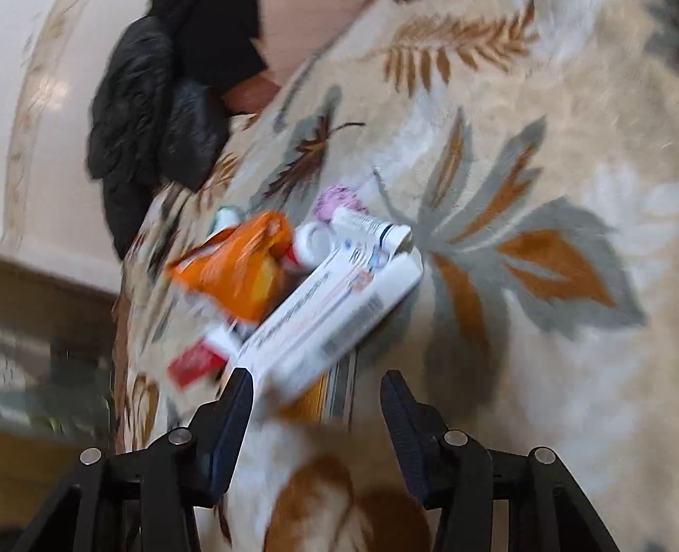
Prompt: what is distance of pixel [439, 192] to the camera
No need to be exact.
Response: About 0.16 metres from the camera.

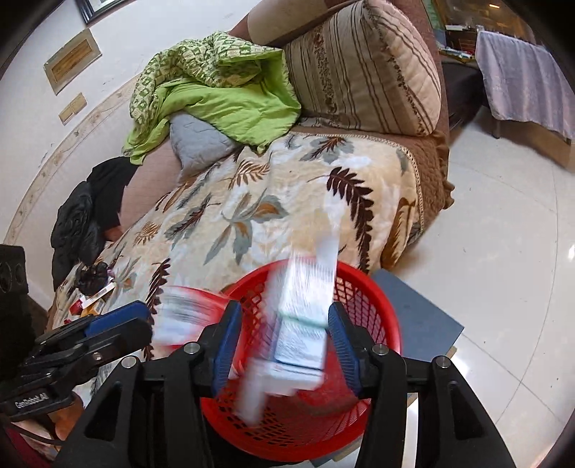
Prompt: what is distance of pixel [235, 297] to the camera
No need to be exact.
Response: About 0.25 metres from the camera.

